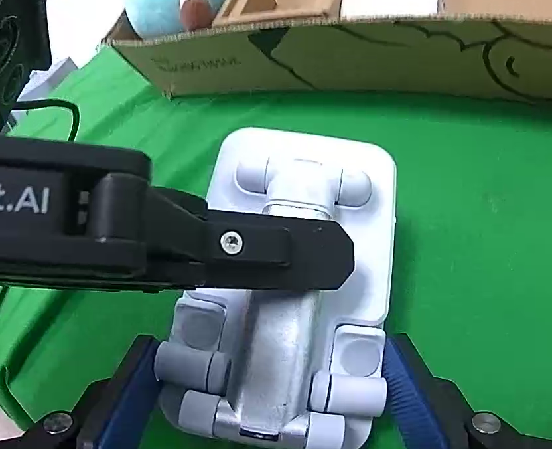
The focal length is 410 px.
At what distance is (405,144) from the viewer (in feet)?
0.681

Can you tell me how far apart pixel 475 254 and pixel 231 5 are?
22.5 centimetres

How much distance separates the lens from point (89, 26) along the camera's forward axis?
2003mm

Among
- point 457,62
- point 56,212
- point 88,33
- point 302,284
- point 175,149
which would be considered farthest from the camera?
point 88,33

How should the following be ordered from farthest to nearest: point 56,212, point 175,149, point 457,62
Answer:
point 175,149
point 457,62
point 56,212

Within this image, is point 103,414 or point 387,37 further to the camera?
point 387,37

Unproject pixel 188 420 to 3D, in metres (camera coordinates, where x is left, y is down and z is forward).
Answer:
(0.025, 0.057, 0.108)

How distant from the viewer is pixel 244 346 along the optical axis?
111mm

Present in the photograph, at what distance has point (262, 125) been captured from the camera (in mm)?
258

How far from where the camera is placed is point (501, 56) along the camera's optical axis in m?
0.176

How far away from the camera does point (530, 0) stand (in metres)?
0.226

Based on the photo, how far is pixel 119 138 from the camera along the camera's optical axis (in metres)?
0.316

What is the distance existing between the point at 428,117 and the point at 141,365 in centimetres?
19.3

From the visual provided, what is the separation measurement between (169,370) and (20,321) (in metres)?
0.167

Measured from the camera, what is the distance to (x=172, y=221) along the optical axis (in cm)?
7.5

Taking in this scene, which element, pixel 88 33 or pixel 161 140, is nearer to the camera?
pixel 161 140

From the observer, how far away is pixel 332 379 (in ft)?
0.366

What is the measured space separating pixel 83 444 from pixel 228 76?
0.845 ft

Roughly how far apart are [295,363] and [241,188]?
0.057 metres

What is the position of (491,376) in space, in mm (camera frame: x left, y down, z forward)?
(-80, 55, 128)

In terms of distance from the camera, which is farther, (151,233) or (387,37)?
(387,37)

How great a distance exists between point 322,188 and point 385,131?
0.116m

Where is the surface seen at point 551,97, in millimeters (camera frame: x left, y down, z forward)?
(-154, -72, 183)
